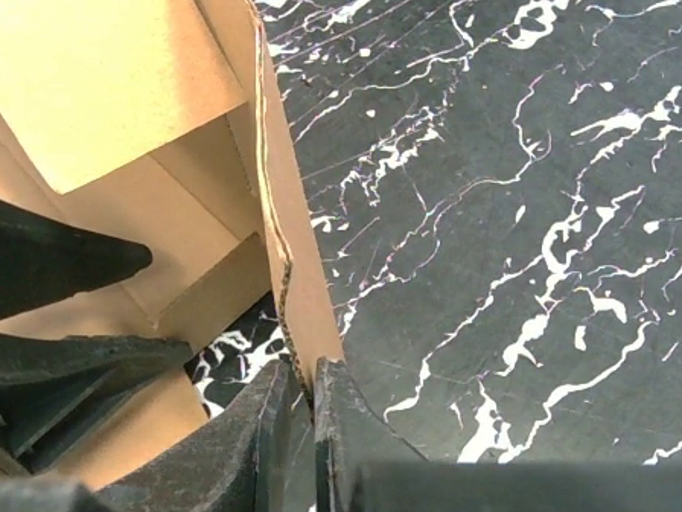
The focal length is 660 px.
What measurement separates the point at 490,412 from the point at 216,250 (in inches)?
6.03

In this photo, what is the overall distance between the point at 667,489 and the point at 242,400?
0.292 feet

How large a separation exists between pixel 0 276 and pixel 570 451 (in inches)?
9.43

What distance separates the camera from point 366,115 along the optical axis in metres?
0.368

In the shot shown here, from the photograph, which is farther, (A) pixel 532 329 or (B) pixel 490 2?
(B) pixel 490 2

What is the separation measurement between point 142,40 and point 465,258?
0.639ft

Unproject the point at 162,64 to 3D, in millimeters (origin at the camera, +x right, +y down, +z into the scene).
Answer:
(-42, -45, 157)

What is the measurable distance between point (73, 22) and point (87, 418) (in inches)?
6.49

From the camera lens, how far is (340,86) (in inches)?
15.09

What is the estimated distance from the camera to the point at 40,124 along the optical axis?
0.145 m

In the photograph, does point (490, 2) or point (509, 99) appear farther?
point (490, 2)

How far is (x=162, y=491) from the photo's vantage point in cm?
7.1

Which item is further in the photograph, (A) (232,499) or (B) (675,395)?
(B) (675,395)

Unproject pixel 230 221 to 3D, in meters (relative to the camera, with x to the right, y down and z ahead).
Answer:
(-0.055, -0.017, 0.329)

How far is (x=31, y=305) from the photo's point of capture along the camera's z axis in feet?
0.935

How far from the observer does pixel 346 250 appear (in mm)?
323

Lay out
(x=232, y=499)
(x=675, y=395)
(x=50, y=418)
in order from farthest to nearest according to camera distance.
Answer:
(x=675, y=395), (x=50, y=418), (x=232, y=499)

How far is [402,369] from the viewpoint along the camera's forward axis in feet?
0.939

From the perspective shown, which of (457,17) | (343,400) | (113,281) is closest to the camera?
(343,400)

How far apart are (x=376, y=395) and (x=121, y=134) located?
0.169 metres

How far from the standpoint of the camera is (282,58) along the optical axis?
40.2cm

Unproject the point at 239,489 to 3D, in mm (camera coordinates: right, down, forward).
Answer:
(-12, 28, 77)

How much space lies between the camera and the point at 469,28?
0.394 metres
